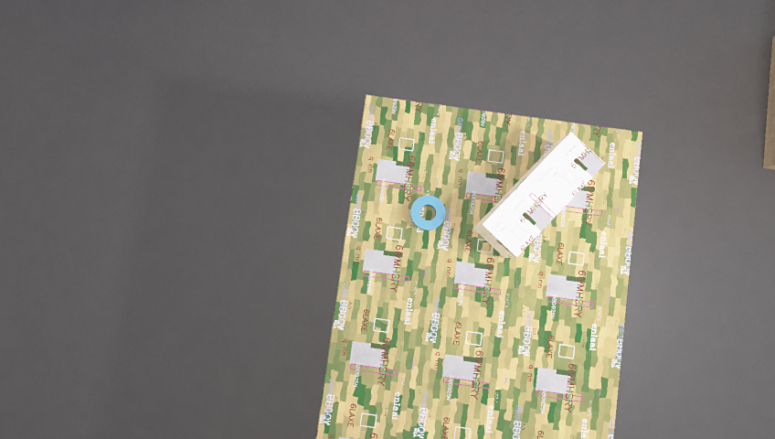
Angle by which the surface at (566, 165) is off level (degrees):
0
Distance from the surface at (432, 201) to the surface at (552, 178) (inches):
9.0
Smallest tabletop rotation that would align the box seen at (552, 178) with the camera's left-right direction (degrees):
46
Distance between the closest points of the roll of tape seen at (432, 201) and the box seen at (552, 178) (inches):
2.4
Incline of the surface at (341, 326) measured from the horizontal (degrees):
0
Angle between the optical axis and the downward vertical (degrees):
5
